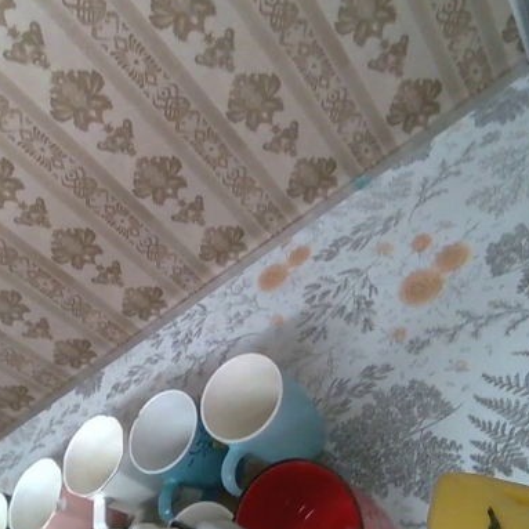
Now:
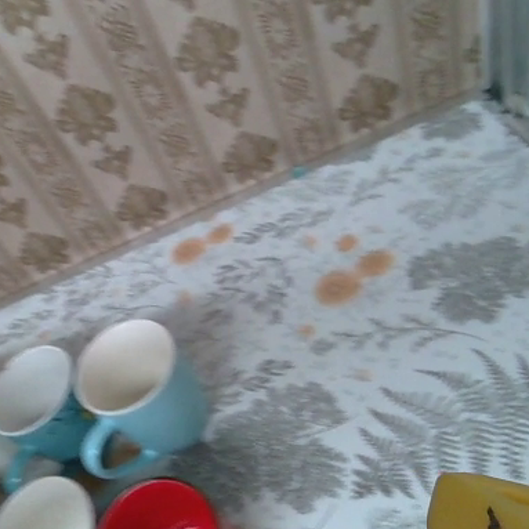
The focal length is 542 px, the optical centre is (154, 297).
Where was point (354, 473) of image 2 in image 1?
[470, 458]
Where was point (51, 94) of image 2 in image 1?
[125, 170]
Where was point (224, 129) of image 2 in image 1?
[283, 160]
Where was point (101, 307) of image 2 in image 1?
[205, 343]
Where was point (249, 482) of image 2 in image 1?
[375, 481]
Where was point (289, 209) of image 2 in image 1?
[359, 220]
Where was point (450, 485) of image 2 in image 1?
on the gripper
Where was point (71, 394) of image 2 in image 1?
[201, 429]
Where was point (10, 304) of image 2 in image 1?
[122, 354]
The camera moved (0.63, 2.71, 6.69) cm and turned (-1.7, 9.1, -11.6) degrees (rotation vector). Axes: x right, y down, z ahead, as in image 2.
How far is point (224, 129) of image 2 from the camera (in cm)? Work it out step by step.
In image 1: (283, 160)
Lens distortion: small
Corrected for the turn = (283, 160) rotated by (1.7, -9.1, 11.6) degrees = (222, 167)
Parallax in y = 167 - 129 = 38 px
Pixels from centre = 167 - 297 = -130 px
Depth = (focal length * move down - pixels from centre * move ahead) / parallax = (542 * 2.71 - (-130) * 6.69) / 38 = (1468.82 - (-869.7)) / 38 = 2338.52 / 38 = 61.5 cm
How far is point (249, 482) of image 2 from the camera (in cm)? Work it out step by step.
In image 1: (375, 481)
Lens distortion: small
Corrected for the turn = (375, 481) rotated by (1.7, -9.1, 11.6) degrees = (242, 486)
Parallax in x = 242 - 249 = -7 px, too small to triangulate
Estimated depth: about 41.7 cm
